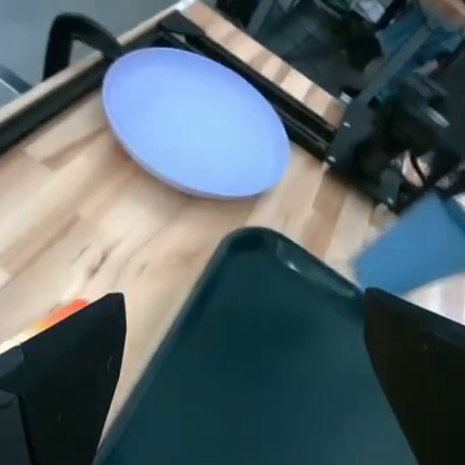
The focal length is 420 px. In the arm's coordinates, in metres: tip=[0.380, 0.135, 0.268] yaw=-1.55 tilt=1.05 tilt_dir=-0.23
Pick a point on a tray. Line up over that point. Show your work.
Tray: at (258, 393)
Spot straight below the gripper: below the picture
Offset right in the picture ≈ 0.157 m
Offset up in the picture ≈ 0.070 m
Picture right, in the arm's axes = (cos(yaw), sin(yaw)) = (cos(-1.55), sin(-1.55)) = (0.021, -1.000)
Picture up, in the arm's axes = (-sin(yaw), cos(yaw)) = (1.000, 0.021)
Move = offset right · picture right + offset up · picture up = 0.157 · (0.021, -1.000) + 0.070 · (1.000, 0.021) = (0.073, -0.156) m
Target = tip + move = (0.380, 0.135) + (0.073, -0.156) = (0.453, -0.021) m
Distance to move = √(0.073² + (-0.156)²) = 0.172 m
Lined up already (within 0.02 m)? 0.172 ≥ 0.02, so no
